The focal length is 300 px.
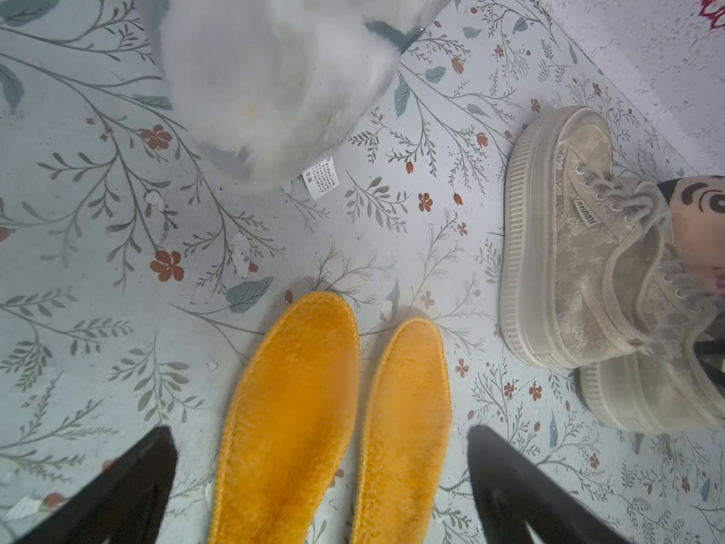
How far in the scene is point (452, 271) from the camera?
269mm

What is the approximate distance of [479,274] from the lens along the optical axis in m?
0.286

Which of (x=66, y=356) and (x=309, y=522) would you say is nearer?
(x=66, y=356)

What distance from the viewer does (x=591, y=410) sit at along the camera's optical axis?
1.088 feet

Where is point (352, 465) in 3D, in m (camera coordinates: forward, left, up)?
(0.203, 0.008, -0.120)

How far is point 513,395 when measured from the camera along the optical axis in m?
0.286

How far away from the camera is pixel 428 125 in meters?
0.275

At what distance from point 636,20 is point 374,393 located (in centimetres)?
55.9

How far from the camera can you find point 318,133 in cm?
14.5

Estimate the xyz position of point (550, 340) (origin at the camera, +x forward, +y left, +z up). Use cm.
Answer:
(25.8, -14.5, -5.0)

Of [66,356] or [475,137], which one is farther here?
[475,137]

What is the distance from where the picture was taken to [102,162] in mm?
154

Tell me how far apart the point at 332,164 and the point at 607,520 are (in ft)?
1.299

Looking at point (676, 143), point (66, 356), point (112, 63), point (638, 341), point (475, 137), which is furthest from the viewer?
point (676, 143)

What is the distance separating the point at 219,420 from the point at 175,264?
0.088 metres

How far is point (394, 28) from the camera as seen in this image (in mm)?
161

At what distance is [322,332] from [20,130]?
0.193 meters
